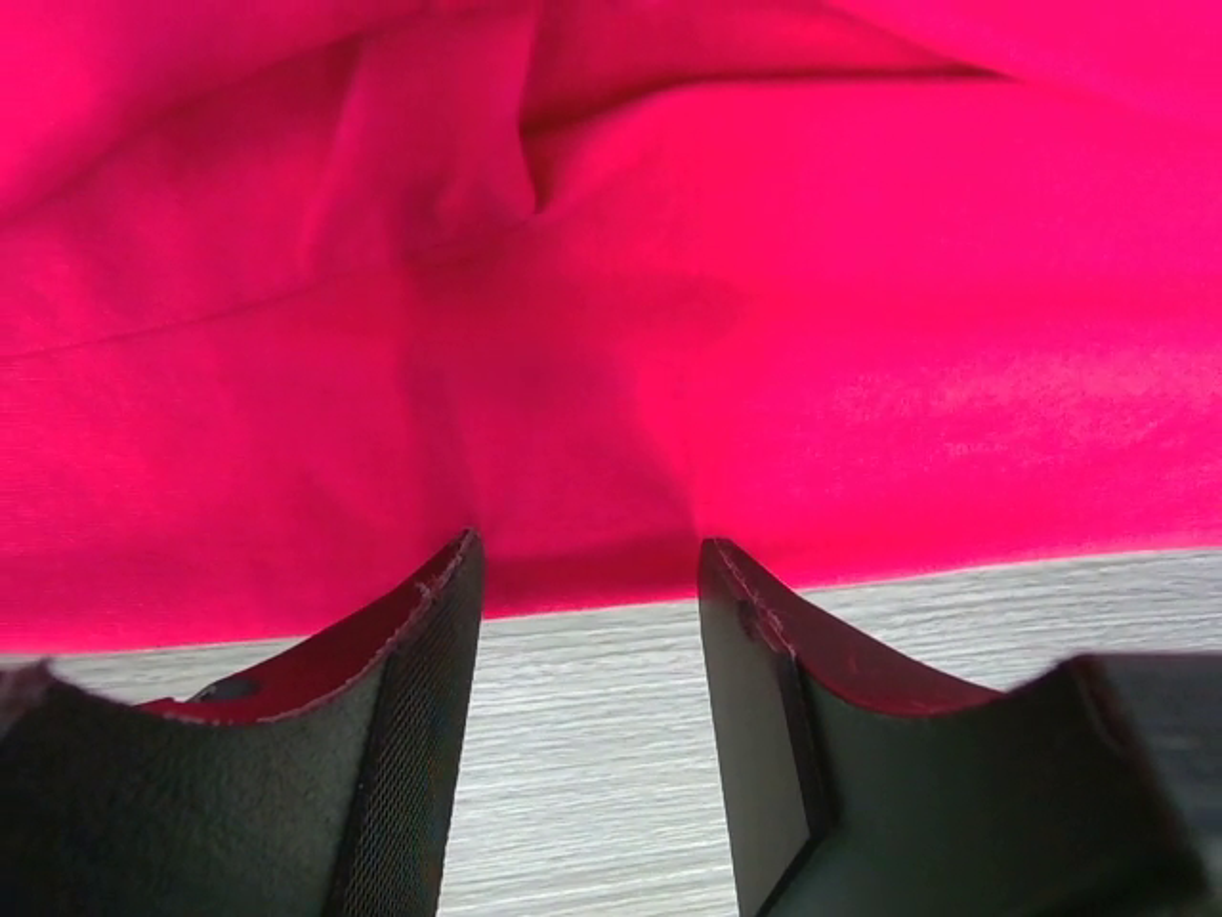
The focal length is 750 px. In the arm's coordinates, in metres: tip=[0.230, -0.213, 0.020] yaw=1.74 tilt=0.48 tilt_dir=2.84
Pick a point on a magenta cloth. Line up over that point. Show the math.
Magenta cloth: at (631, 325)
Where the gripper would land: (592, 545)
Error right in the picture ≈ 0.008 m
Error up in the picture ≈ 0.044 m
Picture right, in the arm's axes = (cos(yaw), sin(yaw)) = (cos(1.74), sin(1.74)) = (-0.168, 0.986)
Picture up, in the arm's axes = (-sin(yaw), cos(yaw)) = (-0.986, -0.168)
Move = error right × picture right + error up × picture up = 0.008 × (-0.168, 0.986) + 0.044 × (-0.986, -0.168) = (-0.045, 0.000) m
Goal = tip + move = (0.230, -0.213) + (-0.045, 0.000) = (0.185, -0.213) m
Distance to move = √((-0.045)² + 0.000²) = 0.045 m
Already lined up (within 0.02 m)? 0.045 ≥ 0.02, so no
